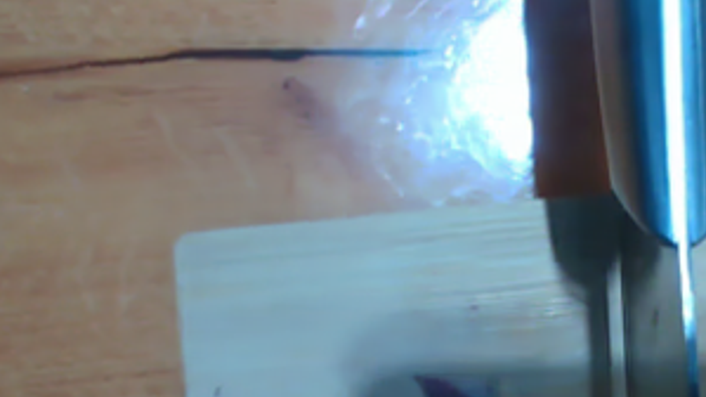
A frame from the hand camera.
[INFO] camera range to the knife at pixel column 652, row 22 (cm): 17
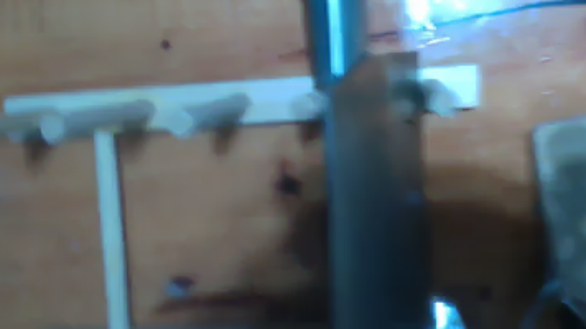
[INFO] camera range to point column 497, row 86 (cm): 34
